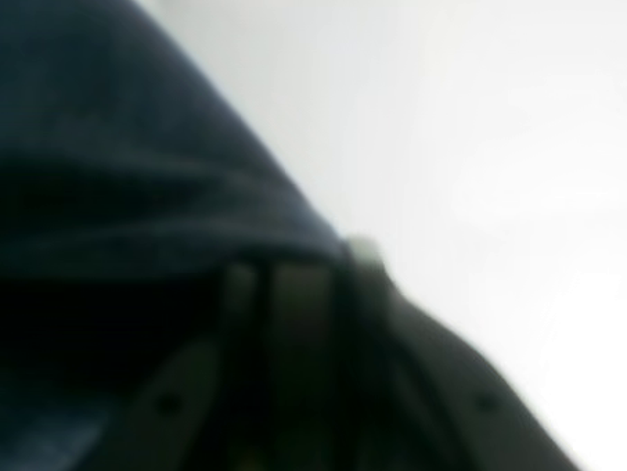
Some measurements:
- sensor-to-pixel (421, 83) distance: 21 in
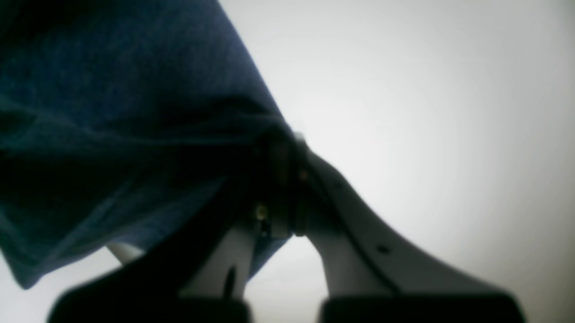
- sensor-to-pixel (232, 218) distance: 3 in
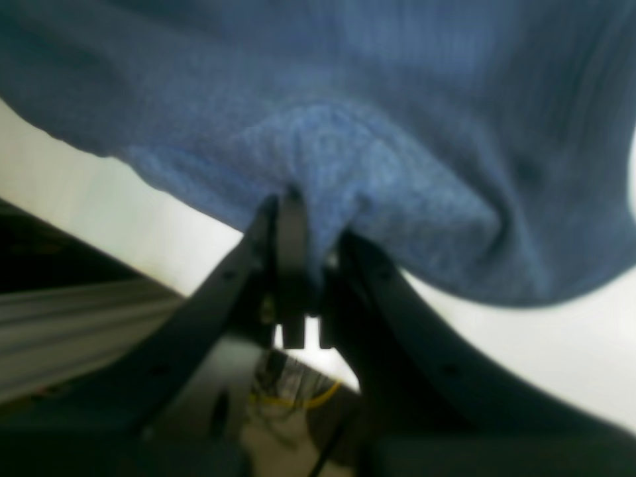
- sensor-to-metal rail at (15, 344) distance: 10 in
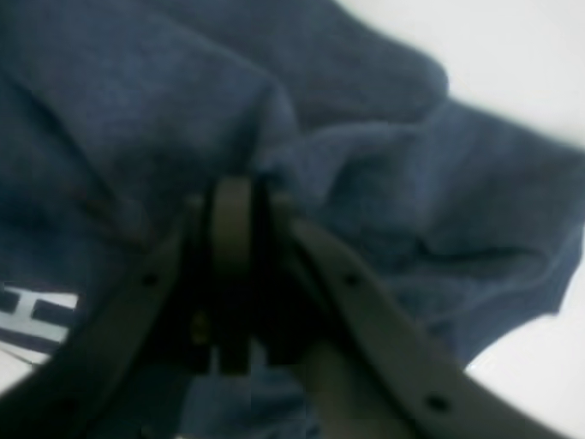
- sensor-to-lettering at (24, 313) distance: 6 in
